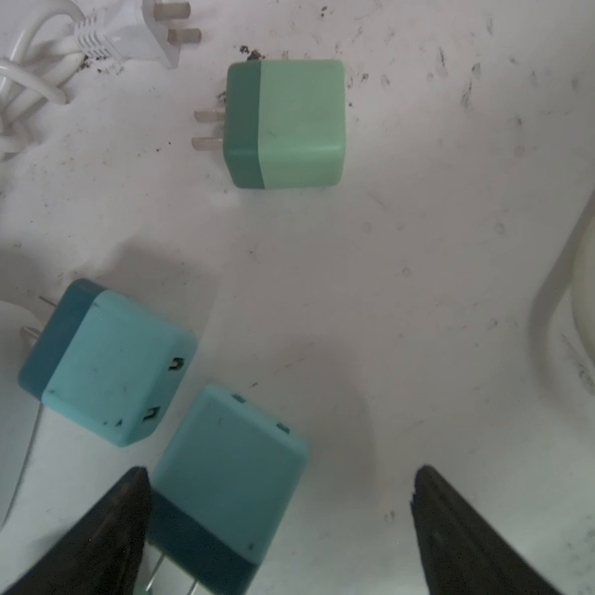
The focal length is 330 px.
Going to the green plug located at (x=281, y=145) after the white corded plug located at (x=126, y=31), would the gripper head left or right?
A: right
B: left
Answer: A
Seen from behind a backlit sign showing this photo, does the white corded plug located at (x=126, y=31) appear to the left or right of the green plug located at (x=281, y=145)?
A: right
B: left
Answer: A
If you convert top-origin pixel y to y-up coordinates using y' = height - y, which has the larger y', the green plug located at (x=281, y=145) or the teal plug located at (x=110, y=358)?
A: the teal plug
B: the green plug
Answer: B
